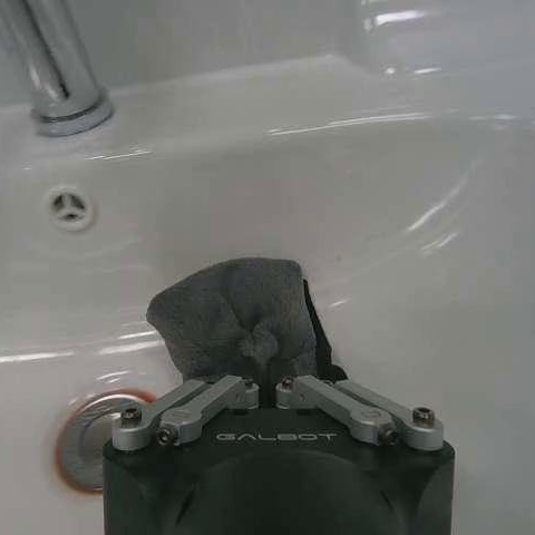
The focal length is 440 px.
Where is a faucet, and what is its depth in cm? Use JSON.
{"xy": [38, 30], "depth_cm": 22.1}
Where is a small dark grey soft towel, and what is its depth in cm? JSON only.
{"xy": [234, 318], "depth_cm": 22.2}
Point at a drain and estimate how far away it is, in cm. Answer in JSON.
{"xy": [70, 208], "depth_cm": 24.0}
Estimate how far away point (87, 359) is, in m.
0.272
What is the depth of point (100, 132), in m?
0.252
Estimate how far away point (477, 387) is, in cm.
23.8
